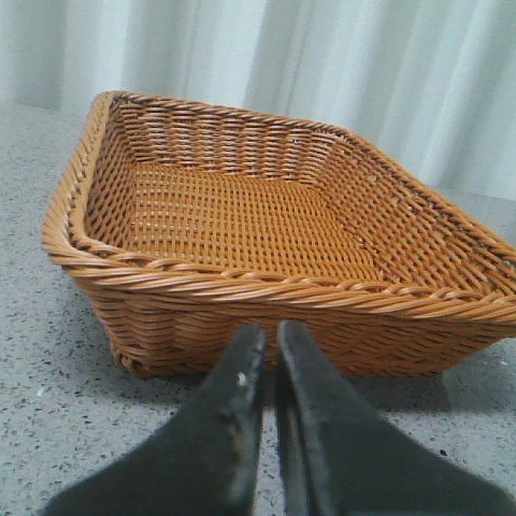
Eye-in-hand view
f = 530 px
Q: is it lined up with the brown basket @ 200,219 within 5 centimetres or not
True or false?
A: False
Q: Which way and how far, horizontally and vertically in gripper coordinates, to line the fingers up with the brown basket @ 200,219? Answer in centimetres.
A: left: 4.5, down: 4.8
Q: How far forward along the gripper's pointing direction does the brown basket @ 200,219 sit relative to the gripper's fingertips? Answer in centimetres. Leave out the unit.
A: 25.6
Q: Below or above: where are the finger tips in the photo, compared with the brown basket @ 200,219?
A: Below
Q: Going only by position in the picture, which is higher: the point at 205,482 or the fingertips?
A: The fingertips
